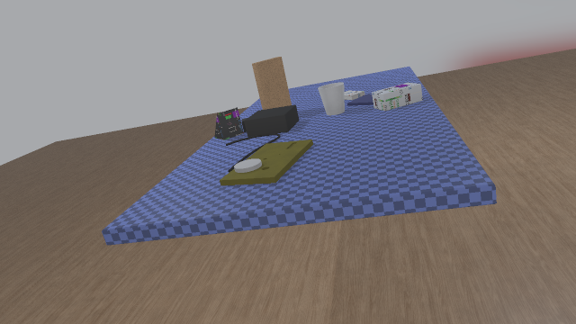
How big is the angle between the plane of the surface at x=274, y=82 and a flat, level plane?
Approximately 90 degrees
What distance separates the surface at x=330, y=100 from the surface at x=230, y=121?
Approximately 275 millimeters
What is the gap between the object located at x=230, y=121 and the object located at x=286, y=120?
Approximately 32 millimeters
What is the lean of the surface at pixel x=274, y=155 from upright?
Approximately 90 degrees
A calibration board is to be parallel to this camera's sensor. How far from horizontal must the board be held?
Approximately 72 degrees
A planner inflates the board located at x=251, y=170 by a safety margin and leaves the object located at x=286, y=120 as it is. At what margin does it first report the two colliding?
Approximately 125 millimeters
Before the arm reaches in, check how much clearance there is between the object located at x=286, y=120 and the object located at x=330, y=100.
Approximately 71 millimeters
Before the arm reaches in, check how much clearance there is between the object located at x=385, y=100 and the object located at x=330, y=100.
Approximately 76 millimeters
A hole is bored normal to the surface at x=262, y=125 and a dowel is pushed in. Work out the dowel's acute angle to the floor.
Approximately 0 degrees
